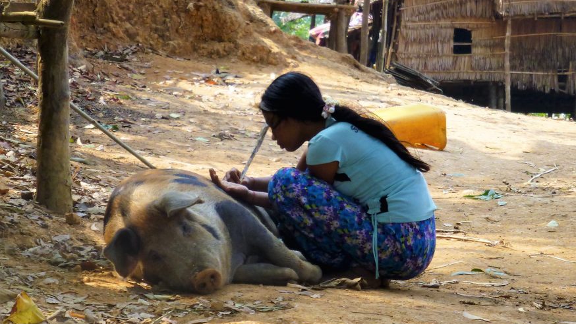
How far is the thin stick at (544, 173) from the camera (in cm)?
883.2
